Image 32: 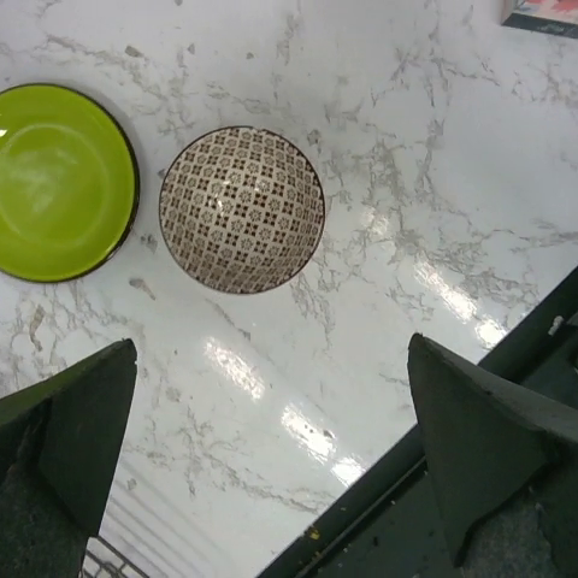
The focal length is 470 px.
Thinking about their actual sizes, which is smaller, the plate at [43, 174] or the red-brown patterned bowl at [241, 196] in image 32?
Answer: the red-brown patterned bowl
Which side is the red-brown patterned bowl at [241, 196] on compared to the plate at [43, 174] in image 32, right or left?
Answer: right
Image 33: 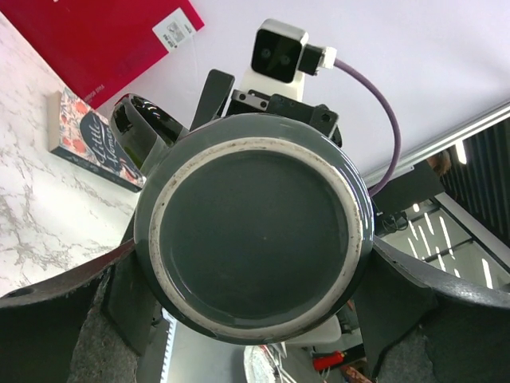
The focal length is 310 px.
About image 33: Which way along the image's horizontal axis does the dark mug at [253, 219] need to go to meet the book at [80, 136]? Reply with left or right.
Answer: left
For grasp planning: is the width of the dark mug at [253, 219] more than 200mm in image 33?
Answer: no
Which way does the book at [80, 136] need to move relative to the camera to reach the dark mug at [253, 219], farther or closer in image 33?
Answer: closer
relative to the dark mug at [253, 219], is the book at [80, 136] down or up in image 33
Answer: up
